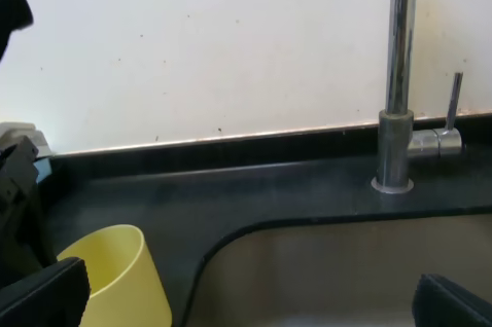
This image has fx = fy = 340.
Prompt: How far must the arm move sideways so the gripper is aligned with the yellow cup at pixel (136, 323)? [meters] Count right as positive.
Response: -0.083

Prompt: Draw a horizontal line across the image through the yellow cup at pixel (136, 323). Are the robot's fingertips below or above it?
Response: above

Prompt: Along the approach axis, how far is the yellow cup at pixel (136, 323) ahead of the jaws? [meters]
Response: 0.057

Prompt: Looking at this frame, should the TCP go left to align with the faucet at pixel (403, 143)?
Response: no

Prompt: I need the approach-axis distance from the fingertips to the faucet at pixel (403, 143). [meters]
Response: 0.268

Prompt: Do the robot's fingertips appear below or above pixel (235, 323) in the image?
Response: above

